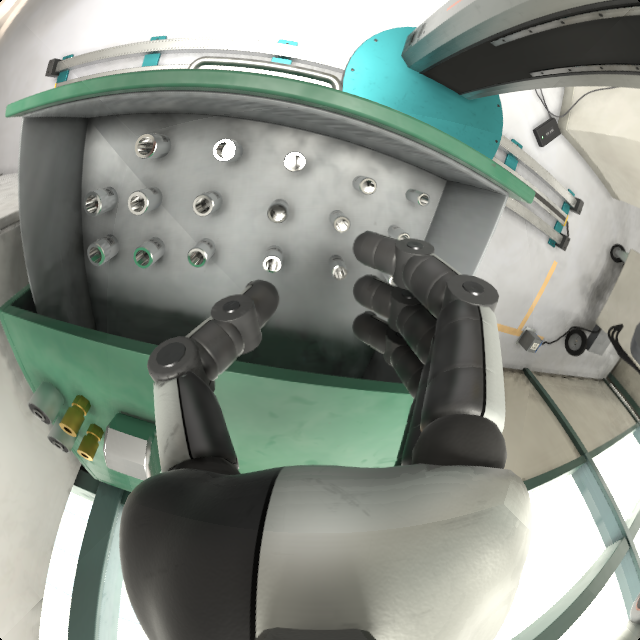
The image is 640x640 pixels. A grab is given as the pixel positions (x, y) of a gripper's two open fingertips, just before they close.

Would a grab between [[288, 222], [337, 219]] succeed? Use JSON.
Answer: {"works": false, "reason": "finger_hits_object"}

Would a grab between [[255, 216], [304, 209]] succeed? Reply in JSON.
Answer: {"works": true}

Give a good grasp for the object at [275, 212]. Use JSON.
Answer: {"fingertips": [[260, 203], [297, 215]]}

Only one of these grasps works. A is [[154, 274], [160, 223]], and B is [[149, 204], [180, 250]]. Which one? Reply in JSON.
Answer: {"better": "A", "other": "misses"}

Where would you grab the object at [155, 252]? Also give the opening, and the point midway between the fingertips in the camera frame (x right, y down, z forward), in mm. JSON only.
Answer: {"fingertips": [[142, 233], [163, 265]], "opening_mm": 49, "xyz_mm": [-202, -85, 279]}

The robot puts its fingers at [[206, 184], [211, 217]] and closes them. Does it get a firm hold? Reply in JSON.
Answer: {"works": true}

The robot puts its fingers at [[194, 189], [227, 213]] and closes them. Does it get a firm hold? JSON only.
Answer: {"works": true}

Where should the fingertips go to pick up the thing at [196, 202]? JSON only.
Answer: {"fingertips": [[202, 183], [219, 218]]}

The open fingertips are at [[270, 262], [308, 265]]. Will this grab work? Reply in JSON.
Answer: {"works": false, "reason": "finger_hits_object"}

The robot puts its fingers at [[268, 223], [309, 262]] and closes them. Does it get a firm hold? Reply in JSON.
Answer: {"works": false, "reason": "slips"}

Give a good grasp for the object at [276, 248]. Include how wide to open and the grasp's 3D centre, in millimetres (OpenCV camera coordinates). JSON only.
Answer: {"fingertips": [[256, 251], [291, 258]], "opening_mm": 41, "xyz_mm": [-52, -74, 301]}

